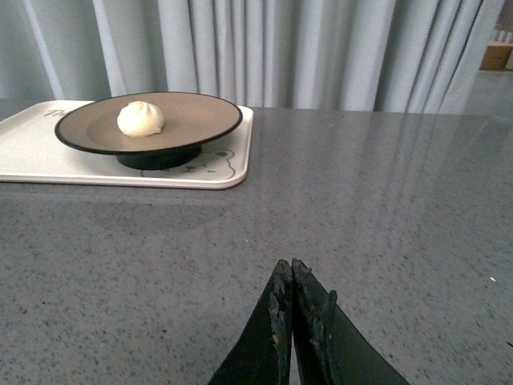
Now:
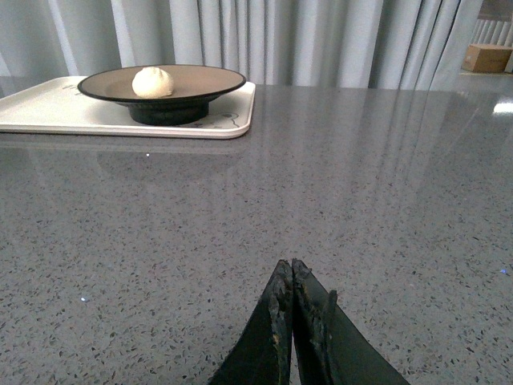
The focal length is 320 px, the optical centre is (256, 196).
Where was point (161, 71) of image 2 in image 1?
[149, 106]
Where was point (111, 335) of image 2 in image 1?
out of view
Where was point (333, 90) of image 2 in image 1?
[336, 114]
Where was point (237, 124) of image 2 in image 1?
[233, 168]
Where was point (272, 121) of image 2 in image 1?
[272, 161]
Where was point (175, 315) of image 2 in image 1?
out of view
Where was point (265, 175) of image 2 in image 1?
[264, 245]
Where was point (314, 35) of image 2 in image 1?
[316, 55]
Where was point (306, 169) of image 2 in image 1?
[310, 235]
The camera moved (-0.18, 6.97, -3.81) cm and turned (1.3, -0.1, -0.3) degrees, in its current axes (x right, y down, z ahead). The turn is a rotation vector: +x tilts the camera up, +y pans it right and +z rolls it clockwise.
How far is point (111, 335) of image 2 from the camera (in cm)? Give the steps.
Same point in image 1: out of view, so can't triangulate
Depth by eye ≈ 16.2 cm
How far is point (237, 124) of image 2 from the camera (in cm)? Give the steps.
Same point in image 1: (233, 168)
Lens distortion: small
Without the rotation = (233, 168) rotated by (-1.3, 0.1, 0.3) degrees = (234, 175)
Shift in y = 175 - 124 = 51 px
Pixels from centre = 175 - 196 = -21 px
Depth = (focal length × move down - pixels from centre × move ahead) / shift = (320 × 6.97 - (-21) × (-3.81)) / 51 = (2230.4 - 80.01) / 51 = 2150.39 / 51 = 42.2 cm
